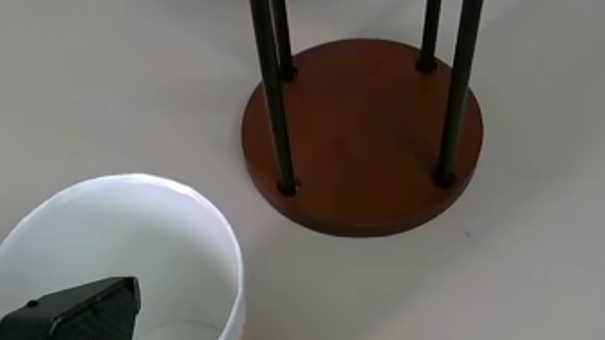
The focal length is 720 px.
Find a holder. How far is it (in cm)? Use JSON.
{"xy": [356, 113], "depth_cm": 31.3}
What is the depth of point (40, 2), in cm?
36.7
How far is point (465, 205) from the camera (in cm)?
29.5
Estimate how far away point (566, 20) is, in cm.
33.2
